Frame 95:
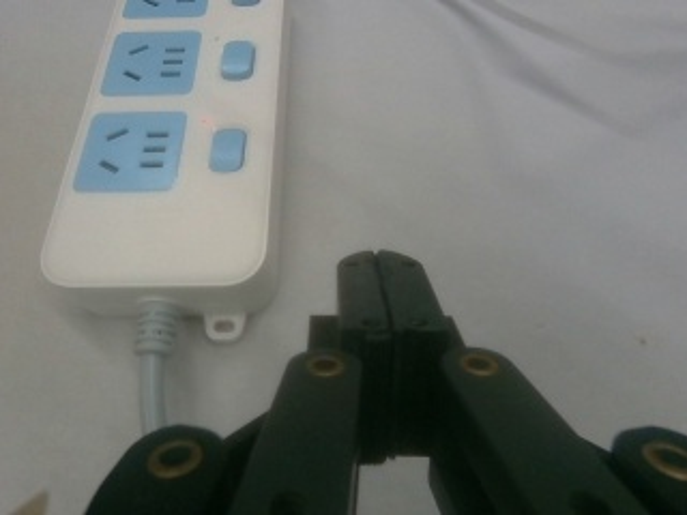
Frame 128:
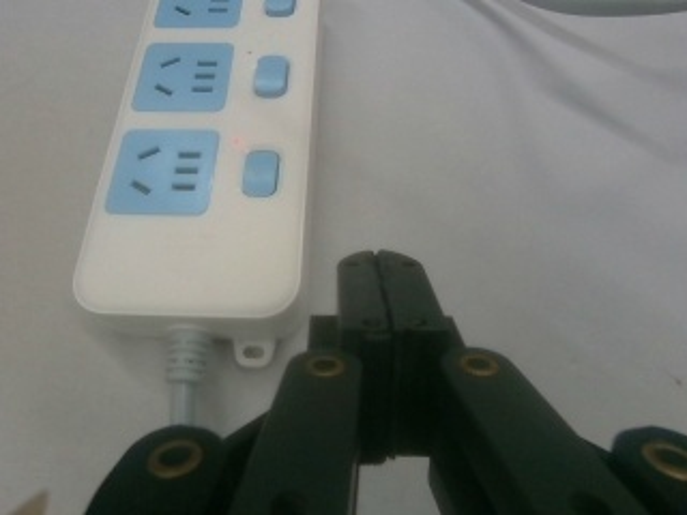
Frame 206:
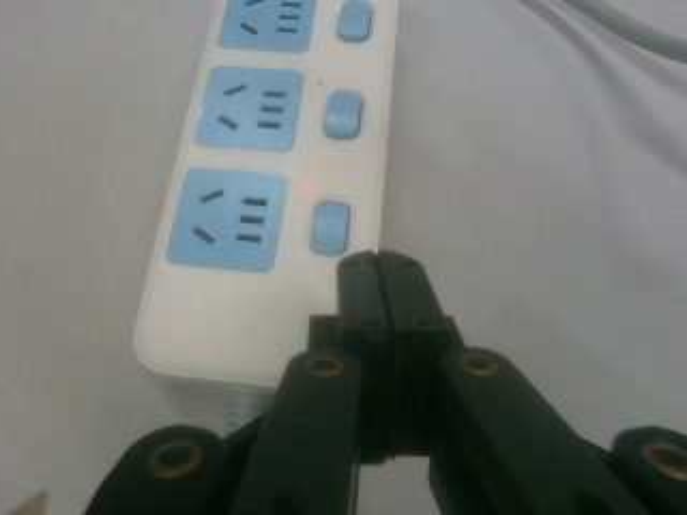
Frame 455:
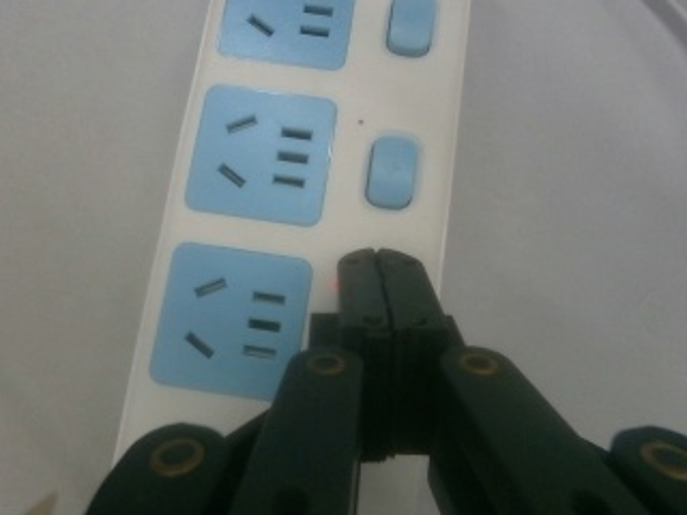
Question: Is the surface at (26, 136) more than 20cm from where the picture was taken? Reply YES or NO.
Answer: NO

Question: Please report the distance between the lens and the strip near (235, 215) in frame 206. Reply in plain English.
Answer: 14.9cm, roughly.

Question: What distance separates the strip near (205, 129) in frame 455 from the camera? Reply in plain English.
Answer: That's 11.8cm.

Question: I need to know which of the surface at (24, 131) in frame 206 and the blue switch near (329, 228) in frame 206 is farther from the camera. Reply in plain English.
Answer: I'd go with the surface at (24, 131) in frame 206.

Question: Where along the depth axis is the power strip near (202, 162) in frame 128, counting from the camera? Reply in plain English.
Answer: It's roughly 15.7cm from the lens.

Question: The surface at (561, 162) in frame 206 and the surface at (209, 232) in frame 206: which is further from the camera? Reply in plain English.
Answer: That's the surface at (561, 162) in frame 206.

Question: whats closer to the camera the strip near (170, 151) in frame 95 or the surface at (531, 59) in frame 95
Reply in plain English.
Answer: That would be the strip near (170, 151) in frame 95.

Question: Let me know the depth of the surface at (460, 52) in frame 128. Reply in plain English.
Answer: About 21.6cm.

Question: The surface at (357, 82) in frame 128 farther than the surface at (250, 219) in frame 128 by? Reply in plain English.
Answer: My estimate is 6.1cm.

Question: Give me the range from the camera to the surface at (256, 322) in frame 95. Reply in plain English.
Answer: That's 16.2cm.

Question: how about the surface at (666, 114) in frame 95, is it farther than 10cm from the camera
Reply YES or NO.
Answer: YES

